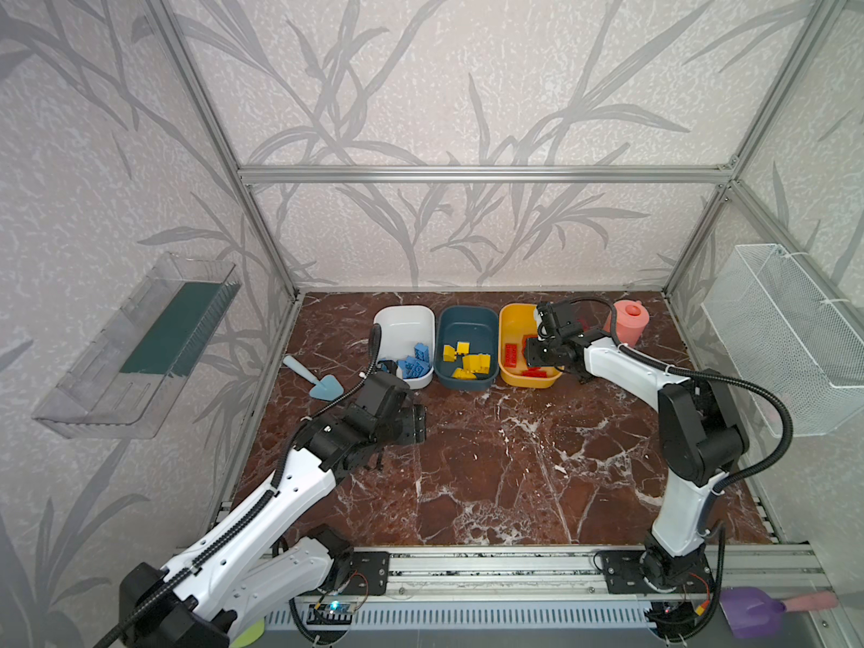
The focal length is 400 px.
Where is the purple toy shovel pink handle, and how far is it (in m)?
(751, 613), 0.702 m
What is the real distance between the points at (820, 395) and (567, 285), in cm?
74.7
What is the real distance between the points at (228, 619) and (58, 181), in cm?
62.5
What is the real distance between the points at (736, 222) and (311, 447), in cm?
107.5
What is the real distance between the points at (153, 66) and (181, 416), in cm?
66.5
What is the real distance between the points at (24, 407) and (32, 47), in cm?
47.4
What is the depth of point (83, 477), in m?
0.602
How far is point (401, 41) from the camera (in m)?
0.776
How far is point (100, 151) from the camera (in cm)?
62.5
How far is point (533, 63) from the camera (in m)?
0.805
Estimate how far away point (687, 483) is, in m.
0.523
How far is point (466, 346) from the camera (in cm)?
106.6
